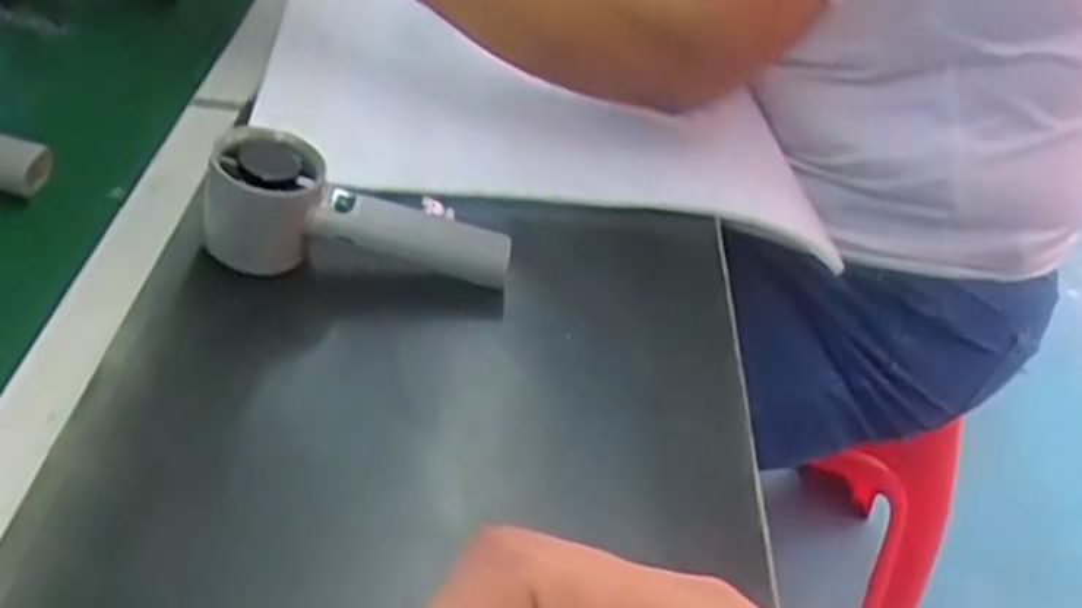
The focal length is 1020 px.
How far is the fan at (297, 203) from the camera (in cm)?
52.2
